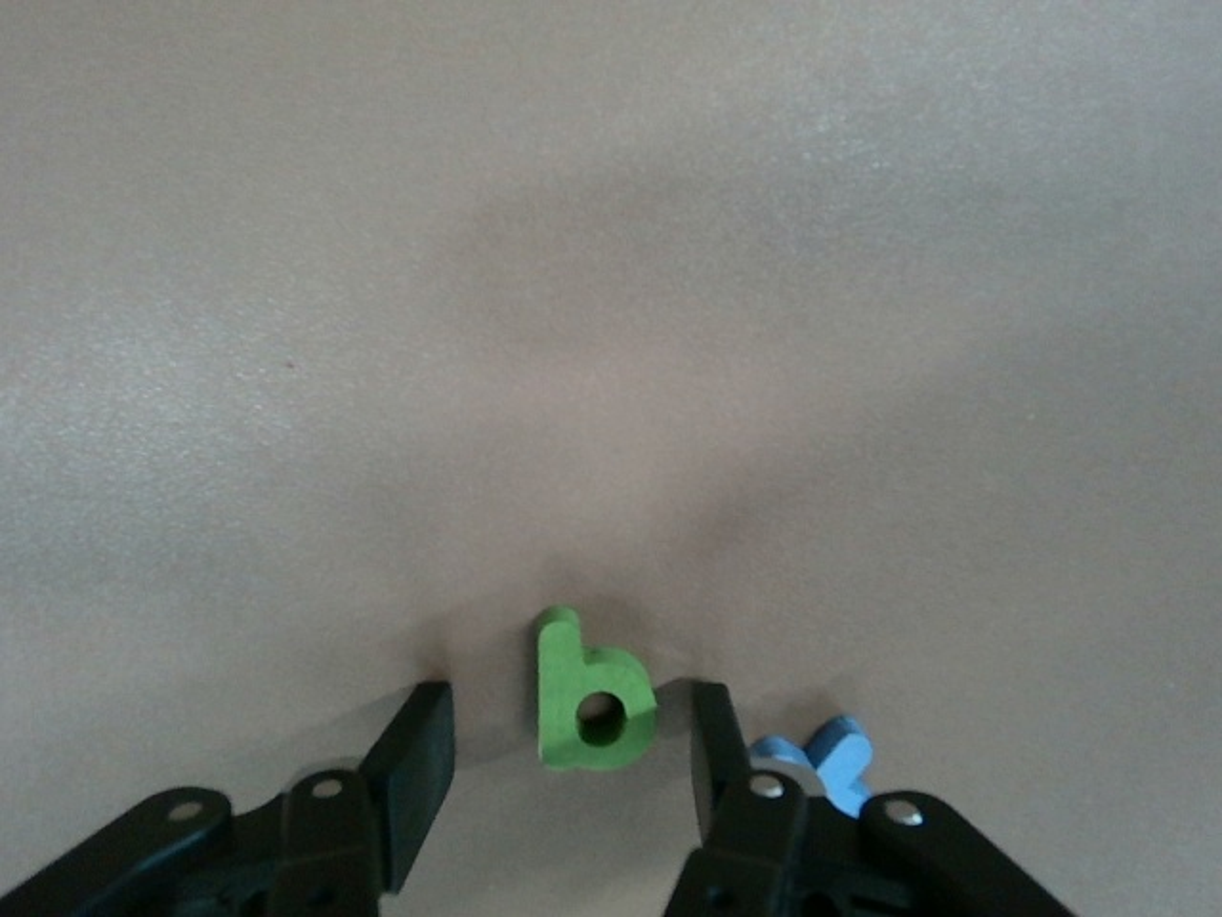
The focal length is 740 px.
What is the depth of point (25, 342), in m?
0.14
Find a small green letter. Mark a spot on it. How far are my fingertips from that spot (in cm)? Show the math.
Where the fingertips would meet: pixel (570, 746), depth ≈ 16.4 cm
Small green letter: pixel (600, 734), depth ≈ 15.3 cm
Ahead = object depth - fingertip depth = 15.3 - 16.4 = -1.1 cm
Right of the fingertips ≈ 0.7 cm
Down from the fingertips ≈ -0.7 cm
Distance = √(ahead² + right² + down²) = √((-1.1)² + 0.7² + (-0.7)²) = 1.5 cm
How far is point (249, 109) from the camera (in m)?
0.13
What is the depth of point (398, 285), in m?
0.14
